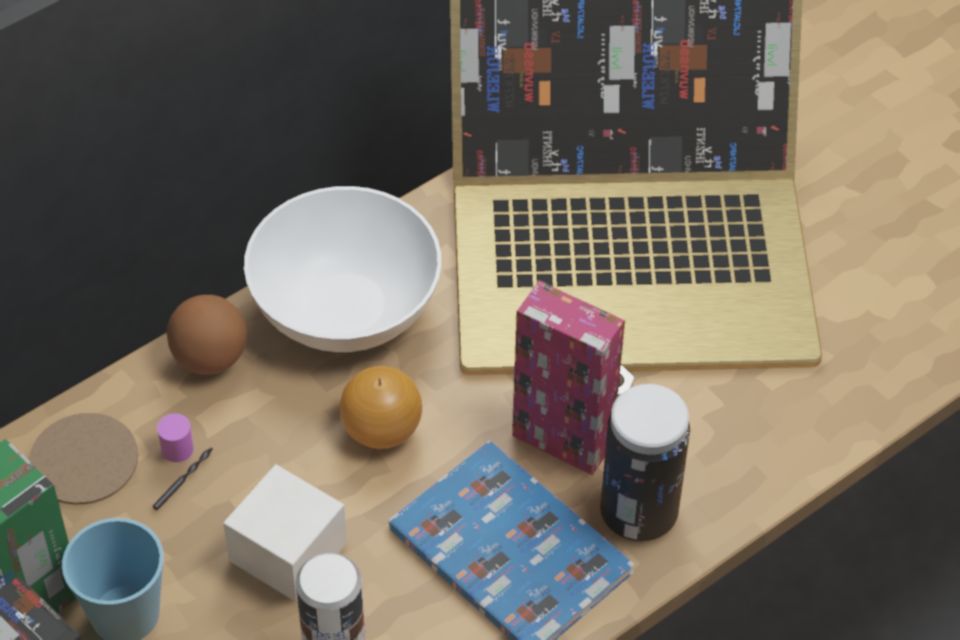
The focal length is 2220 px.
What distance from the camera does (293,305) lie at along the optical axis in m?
2.109

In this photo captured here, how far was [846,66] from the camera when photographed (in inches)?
91.26

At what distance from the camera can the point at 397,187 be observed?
258.5 centimetres

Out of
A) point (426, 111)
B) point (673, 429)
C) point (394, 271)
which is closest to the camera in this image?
point (673, 429)

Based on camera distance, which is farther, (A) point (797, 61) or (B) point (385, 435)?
(A) point (797, 61)

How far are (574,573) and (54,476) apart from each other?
1.560ft

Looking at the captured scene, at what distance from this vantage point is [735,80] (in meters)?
2.165

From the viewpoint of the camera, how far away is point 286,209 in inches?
83.02

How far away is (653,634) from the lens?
2.595 m

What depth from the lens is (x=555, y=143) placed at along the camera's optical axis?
2183 mm

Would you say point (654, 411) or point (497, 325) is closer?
point (654, 411)

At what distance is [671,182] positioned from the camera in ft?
7.223

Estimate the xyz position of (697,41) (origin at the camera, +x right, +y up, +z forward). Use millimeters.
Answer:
(211, 270, 2149)

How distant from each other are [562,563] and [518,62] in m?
0.514

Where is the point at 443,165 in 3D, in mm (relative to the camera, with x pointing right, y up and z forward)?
(-43, 182, 2617)

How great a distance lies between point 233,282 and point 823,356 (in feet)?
2.401

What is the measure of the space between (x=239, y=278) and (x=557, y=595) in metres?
0.739
